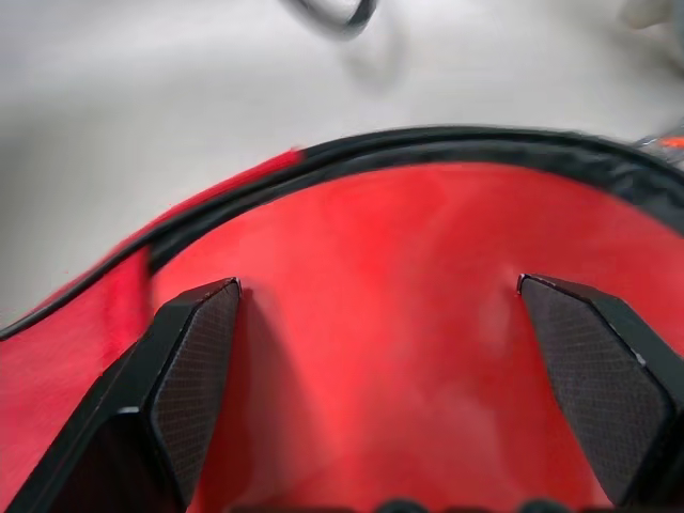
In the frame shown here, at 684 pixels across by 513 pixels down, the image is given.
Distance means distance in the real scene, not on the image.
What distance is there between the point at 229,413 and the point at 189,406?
2.3 centimetres

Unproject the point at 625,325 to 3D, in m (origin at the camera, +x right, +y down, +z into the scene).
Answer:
(0.049, 0.012, 0.070)

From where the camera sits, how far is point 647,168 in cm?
11.9

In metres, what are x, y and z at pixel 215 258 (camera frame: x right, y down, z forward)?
(-0.030, 0.000, 0.107)

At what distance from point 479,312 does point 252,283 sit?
57mm

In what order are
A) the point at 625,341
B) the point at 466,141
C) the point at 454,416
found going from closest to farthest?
the point at 625,341 → the point at 454,416 → the point at 466,141

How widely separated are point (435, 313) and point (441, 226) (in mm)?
24

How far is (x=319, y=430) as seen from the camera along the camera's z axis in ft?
0.299

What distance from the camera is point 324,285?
10.7 cm

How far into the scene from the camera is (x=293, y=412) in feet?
0.304

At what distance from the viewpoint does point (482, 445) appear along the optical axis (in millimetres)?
88

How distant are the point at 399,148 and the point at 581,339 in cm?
7.2

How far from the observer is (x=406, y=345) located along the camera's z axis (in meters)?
0.100

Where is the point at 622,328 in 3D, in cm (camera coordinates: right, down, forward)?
(4.8, 1.2, 6.9)

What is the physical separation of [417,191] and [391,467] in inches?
2.72

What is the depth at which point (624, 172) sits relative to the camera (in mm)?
119

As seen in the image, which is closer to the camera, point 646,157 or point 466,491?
point 466,491

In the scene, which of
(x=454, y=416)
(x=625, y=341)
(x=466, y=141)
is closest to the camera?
(x=625, y=341)

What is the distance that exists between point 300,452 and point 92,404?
0.046m

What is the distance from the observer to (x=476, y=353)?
0.098 m

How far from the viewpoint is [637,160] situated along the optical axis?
0.121 metres

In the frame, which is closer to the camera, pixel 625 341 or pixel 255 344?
pixel 625 341
